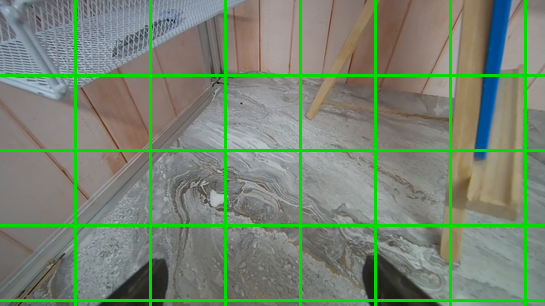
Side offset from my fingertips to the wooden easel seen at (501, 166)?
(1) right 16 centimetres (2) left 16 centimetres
(1) right 16 centimetres
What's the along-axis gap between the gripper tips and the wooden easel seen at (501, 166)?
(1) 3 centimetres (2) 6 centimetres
(2) 6 centimetres
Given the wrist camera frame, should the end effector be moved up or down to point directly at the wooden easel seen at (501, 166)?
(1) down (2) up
(2) up
